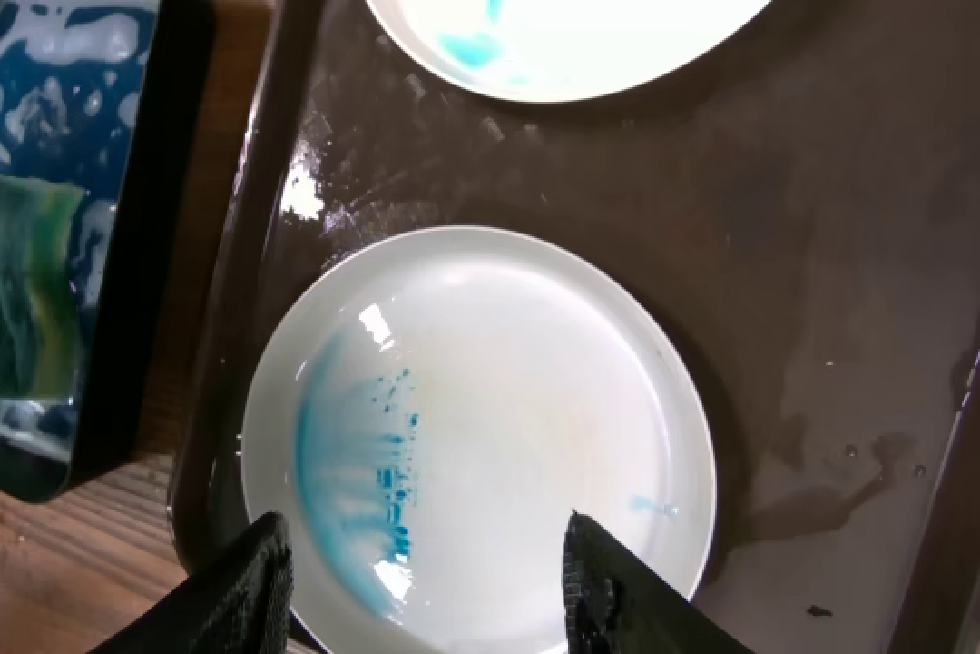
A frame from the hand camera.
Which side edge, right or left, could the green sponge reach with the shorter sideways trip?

left

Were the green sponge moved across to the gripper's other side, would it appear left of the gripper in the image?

no

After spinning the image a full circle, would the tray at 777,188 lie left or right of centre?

right

